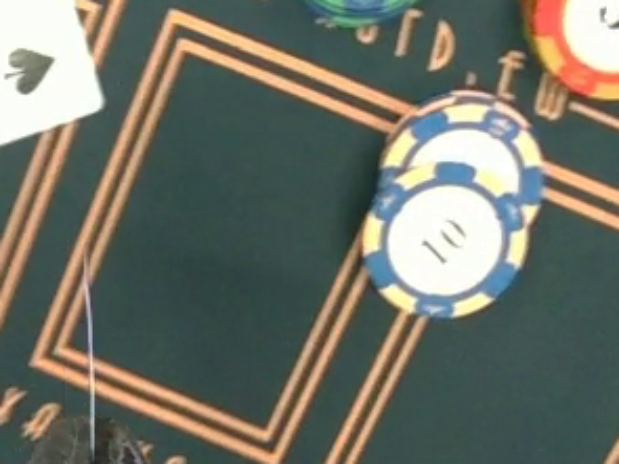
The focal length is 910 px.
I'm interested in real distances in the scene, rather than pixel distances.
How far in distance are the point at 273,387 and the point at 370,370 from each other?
0.03m

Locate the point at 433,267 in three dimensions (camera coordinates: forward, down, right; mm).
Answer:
(246, 10, 30)

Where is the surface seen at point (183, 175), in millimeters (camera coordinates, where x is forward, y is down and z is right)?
(257, -16, -35)

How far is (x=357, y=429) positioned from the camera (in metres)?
0.27

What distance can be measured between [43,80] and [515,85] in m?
0.13

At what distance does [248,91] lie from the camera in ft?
0.84

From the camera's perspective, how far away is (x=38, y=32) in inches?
9.76

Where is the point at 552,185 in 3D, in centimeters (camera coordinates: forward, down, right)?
(26.7, -1.1, 6.3)

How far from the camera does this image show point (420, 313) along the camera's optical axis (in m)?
0.25

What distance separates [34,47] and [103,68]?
2.0 centimetres

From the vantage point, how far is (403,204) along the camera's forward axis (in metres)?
0.24

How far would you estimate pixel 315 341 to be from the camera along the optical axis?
0.27 metres

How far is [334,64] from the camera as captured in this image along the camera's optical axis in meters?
0.26

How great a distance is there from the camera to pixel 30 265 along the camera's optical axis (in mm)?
255

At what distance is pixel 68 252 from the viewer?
0.838 ft

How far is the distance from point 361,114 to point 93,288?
8.8cm

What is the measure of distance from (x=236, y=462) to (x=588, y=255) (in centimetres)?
11.3
